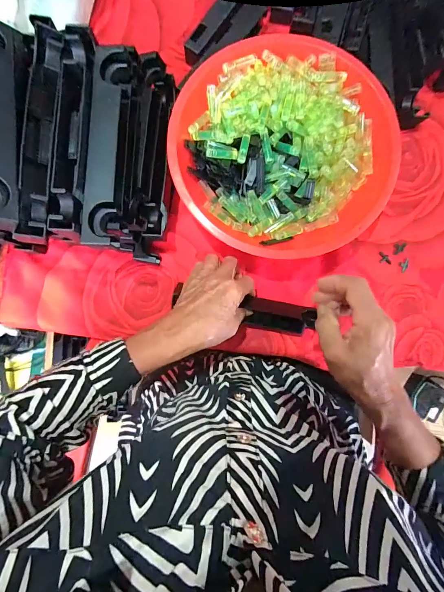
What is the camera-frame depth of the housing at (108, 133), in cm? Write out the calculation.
Edges: (117, 46), (101, 245)
Actual size across the line of sight ≈ 19.5 cm
Apparent size = √((117 - 101)² + (245 - 46)²) = 200 px
Focal length ≈ 320 px
Distance from the camera = focal length × actual size / apparent size = 320 × 19.5 / 200 = 31.2 cm
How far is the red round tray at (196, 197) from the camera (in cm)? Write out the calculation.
Edges: (166, 146), (401, 146)
Actual size across the line of sight ≈ 28.2 cm
Apparent size = 401 - 166 = 235 px
Distance from the camera = focal length × actual size / apparent size = 320 × 28.2 / 235 = 38.4 cm
